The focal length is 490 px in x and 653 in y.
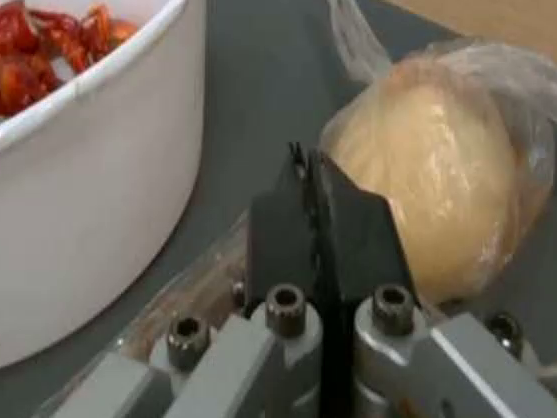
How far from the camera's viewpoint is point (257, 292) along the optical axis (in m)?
0.102

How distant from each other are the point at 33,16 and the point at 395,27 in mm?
235

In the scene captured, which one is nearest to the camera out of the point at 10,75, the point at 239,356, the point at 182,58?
the point at 239,356

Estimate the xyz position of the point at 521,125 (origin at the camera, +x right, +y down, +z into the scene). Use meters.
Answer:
(0.111, -0.029, 0.226)

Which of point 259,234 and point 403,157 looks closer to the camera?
point 259,234

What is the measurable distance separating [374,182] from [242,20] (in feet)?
0.598

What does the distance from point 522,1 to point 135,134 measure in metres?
0.293

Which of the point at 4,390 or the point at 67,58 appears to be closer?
the point at 4,390

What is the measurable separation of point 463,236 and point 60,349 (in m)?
0.165

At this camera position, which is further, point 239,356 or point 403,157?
point 403,157

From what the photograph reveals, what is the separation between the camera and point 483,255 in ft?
0.626

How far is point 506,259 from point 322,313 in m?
0.125

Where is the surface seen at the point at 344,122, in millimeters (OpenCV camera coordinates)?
(29, -29, 215)

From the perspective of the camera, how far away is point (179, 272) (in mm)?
219

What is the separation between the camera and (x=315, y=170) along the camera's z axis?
5.28 inches

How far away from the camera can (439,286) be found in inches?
7.68

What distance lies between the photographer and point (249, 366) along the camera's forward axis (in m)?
0.076

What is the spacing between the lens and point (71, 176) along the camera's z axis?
0.156m

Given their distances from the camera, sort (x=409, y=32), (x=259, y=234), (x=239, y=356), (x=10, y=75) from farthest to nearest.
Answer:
(x=409, y=32), (x=10, y=75), (x=259, y=234), (x=239, y=356)

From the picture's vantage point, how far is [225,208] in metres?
0.242

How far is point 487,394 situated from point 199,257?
0.167 metres

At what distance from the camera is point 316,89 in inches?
11.49

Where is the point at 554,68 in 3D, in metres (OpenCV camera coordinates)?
(0.117, -0.045, 0.209)
